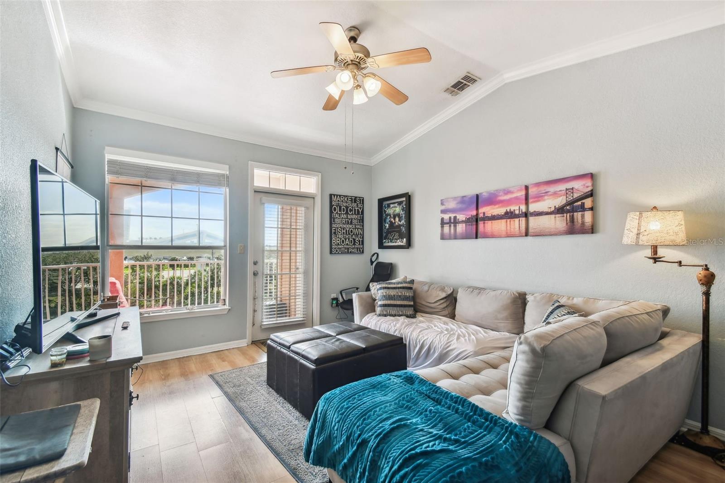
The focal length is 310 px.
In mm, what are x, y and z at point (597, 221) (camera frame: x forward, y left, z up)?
(2633, -1997, 171)

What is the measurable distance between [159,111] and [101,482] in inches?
133

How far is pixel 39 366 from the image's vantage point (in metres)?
1.26

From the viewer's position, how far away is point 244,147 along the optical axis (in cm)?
405

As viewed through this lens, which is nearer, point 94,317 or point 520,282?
point 94,317

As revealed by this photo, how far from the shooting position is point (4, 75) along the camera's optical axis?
125 cm

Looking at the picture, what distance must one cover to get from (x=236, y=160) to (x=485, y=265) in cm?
332

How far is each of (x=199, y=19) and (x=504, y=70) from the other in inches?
108

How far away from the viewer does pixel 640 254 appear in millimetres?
2395

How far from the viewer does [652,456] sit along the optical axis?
6.16 feet

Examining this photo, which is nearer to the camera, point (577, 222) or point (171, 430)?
point (171, 430)

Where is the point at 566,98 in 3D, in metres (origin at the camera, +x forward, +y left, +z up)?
(2.83, -1.86, 1.31)

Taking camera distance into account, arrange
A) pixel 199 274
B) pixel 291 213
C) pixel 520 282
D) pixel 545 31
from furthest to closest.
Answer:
pixel 291 213 → pixel 199 274 → pixel 520 282 → pixel 545 31

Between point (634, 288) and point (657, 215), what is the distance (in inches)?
25.4

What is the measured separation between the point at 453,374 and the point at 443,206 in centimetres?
245

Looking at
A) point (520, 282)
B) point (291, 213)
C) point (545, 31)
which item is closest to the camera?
point (545, 31)

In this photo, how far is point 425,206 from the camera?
4230 mm

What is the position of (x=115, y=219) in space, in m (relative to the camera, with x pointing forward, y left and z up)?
(3.28, 2.61, 0.24)

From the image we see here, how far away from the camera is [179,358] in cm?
353

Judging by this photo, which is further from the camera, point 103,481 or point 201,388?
point 201,388

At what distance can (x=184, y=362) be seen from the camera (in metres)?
3.42

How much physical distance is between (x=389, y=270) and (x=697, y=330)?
3213mm

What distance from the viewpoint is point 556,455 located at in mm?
1143
